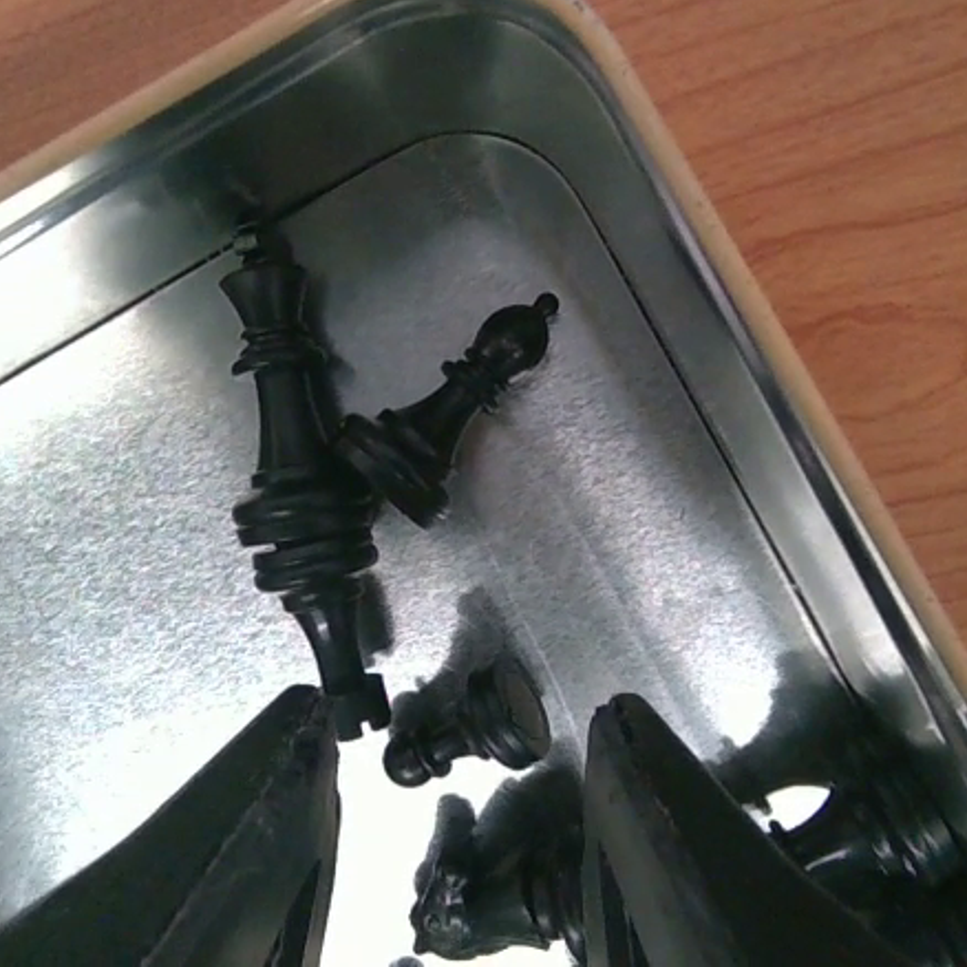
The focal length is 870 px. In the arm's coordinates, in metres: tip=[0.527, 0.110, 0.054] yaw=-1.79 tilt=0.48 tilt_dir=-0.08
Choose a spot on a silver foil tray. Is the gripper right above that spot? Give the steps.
Silver foil tray: pixel (14, 630)
Where the gripper would land: (490, 644)
Gap right in the image ≈ -0.077 m
Gap up in the image ≈ 0.001 m
Image right, in the arm's axes = (cos(yaw), sin(yaw)) = (cos(-1.79), sin(-1.79)) = (-0.217, -0.976)
Image up, in the arm's axes = (-sin(yaw), cos(yaw)) = (0.976, -0.217)
Move = gap right · image right + gap up · image up = -0.077 · (-0.217, -0.976) + 0.001 · (0.976, -0.217) = (0.018, 0.075) m
New position = tip + move = (0.527, 0.110) + (0.018, 0.075) = (0.545, 0.185) m
Length of the move = √(0.018² + 0.075²) = 0.077 m
Lined up (within 0.02 m)? 0.077 ≥ 0.02, so no
